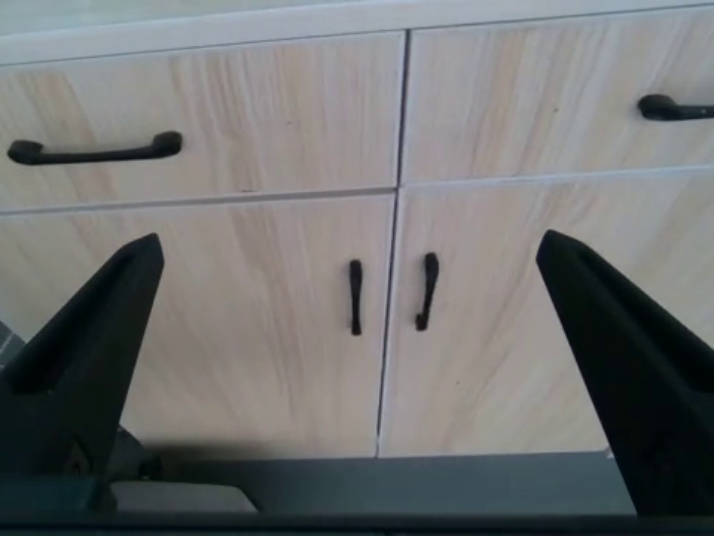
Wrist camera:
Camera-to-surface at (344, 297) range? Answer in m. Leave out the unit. 0.550
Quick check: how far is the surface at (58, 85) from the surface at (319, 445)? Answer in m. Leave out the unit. 0.765
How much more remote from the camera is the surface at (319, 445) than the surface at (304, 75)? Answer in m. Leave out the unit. 0.584
